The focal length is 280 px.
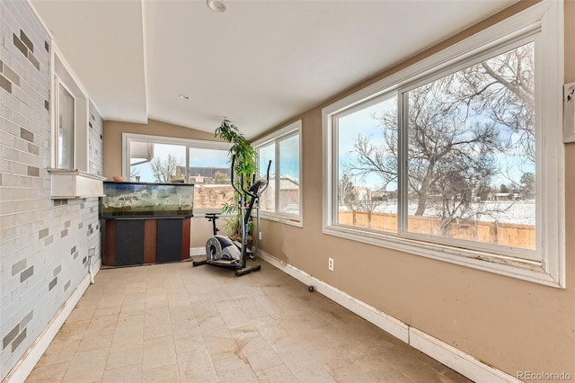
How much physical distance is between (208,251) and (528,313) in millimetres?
3631

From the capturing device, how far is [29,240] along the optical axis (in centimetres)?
173

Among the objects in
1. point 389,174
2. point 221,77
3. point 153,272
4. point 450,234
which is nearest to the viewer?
point 450,234

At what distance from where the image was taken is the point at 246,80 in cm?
288

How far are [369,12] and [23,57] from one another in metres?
2.10

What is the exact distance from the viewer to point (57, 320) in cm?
219

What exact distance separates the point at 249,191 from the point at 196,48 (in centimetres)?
210

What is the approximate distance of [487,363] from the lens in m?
1.62

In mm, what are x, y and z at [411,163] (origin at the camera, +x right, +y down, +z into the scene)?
(964, -221, 2195)

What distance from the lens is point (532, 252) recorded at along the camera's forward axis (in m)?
1.50

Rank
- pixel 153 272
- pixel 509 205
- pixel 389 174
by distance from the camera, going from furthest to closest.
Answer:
pixel 153 272 > pixel 389 174 > pixel 509 205

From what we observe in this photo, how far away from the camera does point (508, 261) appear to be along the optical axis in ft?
5.08

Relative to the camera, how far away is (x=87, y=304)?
2738 mm

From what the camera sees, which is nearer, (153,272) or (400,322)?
(400,322)

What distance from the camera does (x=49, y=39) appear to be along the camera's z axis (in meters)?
2.11

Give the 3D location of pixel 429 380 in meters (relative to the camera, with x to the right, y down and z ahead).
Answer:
(0.84, 1.12, 1.66)

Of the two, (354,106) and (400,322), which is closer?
(400,322)

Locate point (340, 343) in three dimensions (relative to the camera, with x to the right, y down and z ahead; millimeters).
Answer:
(388, 1105, 2041)

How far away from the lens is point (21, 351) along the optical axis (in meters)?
1.64

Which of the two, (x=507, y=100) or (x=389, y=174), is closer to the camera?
(x=507, y=100)

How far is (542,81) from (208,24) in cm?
207

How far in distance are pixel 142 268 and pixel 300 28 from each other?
150 inches

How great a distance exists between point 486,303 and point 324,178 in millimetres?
1823
